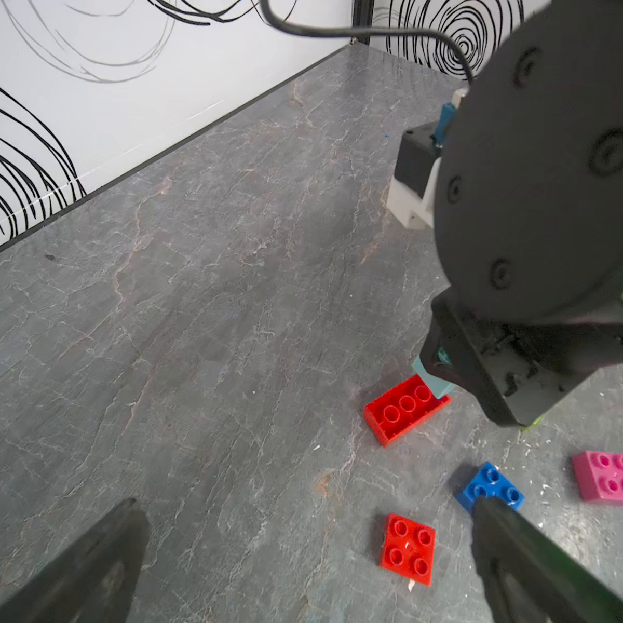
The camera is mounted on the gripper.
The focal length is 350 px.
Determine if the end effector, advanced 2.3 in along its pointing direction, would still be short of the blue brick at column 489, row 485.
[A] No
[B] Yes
[B] Yes
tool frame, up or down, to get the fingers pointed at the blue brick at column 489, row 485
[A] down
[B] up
[A] down
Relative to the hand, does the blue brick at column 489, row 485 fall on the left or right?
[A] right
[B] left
[A] right
